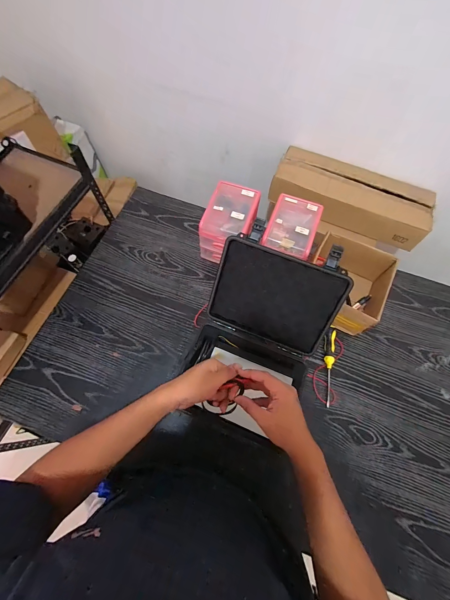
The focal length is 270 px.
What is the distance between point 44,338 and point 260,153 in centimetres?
121.9

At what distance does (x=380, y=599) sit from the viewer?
33.3 cm

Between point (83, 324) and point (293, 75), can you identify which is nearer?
point (83, 324)

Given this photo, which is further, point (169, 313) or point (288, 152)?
point (288, 152)

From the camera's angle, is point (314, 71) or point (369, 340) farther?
point (314, 71)

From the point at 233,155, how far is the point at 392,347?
105.6 centimetres

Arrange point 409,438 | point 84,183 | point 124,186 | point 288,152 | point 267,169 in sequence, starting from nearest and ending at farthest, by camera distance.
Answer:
point 409,438, point 84,183, point 288,152, point 267,169, point 124,186

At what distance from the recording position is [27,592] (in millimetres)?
458

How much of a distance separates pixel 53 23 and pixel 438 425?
248.5 centimetres

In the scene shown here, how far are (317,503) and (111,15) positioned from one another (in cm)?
162.3

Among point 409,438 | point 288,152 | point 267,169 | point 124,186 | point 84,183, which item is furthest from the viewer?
point 124,186

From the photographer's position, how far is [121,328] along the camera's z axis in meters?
0.754

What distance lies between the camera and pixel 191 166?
1.376m

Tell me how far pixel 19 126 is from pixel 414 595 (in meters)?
1.926

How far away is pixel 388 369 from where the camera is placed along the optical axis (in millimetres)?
730

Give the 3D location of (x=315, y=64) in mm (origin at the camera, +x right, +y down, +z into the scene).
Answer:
(379, -990, 1121)

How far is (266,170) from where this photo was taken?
1.314 metres

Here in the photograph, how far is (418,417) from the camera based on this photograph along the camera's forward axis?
0.686 meters

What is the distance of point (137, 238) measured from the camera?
2.834 feet

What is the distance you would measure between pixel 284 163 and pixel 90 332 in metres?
0.896

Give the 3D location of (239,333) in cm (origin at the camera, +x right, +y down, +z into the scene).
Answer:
(3.5, 8.2, 65.8)

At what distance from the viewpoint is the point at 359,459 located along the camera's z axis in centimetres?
64.2

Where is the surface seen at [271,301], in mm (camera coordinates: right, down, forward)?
(107, 4, 612)
